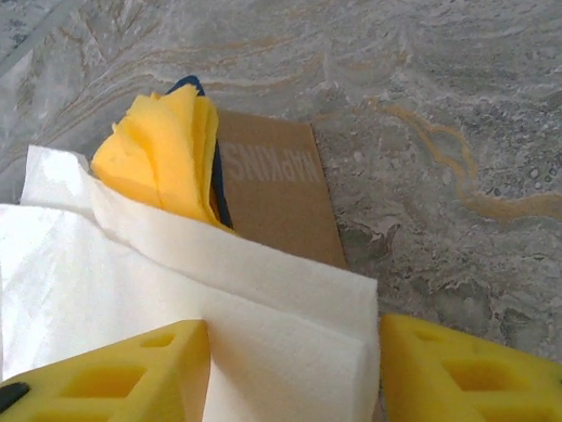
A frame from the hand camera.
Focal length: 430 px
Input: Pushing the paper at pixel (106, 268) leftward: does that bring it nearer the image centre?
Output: no
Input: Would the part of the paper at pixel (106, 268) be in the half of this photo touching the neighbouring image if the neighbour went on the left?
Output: yes
